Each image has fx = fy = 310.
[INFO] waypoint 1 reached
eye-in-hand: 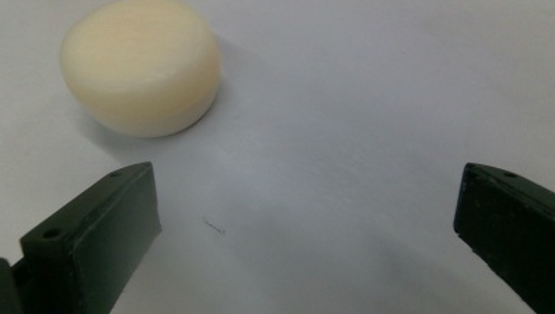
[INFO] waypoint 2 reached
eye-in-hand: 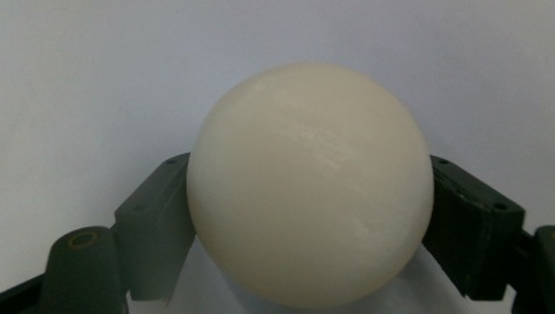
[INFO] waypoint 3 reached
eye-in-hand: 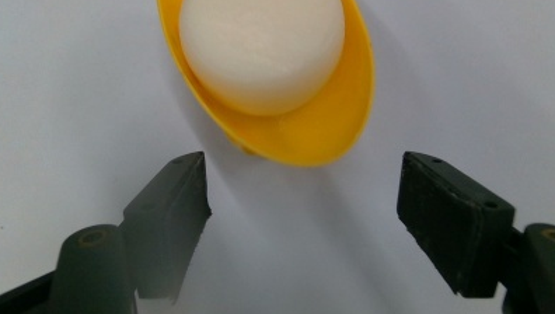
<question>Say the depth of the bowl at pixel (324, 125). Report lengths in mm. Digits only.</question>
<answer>128</answer>
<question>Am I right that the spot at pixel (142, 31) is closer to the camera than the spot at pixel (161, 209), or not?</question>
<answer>Nope</answer>
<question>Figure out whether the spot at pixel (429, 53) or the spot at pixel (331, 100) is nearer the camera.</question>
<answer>spot at pixel (331, 100)</answer>
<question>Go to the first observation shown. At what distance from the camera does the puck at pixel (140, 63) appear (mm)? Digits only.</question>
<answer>120</answer>
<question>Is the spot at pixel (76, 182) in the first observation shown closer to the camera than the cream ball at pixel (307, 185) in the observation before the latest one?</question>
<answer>Nope</answer>
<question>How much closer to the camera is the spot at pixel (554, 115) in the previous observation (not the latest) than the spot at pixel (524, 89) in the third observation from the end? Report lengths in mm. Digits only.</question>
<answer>54</answer>
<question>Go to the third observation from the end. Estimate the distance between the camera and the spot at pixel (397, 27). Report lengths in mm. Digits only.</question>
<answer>186</answer>
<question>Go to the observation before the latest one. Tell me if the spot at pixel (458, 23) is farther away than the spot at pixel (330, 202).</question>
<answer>Yep</answer>
